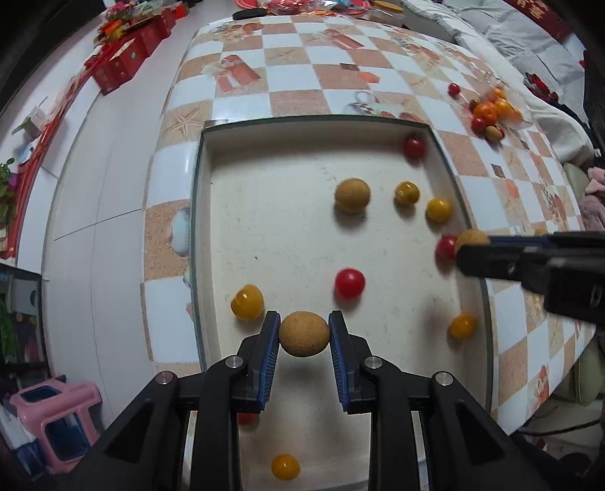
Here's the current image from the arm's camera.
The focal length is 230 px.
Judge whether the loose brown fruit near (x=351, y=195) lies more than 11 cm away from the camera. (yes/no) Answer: yes
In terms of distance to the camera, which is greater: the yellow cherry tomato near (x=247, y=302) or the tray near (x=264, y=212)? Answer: the tray
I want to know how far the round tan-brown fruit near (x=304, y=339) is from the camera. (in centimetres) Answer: 10.4 cm
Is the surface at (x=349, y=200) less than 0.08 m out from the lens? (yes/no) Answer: no
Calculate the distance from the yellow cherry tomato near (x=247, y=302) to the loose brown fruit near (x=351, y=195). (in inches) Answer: 3.9 in
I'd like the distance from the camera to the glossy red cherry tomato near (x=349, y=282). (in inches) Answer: 5.8 in
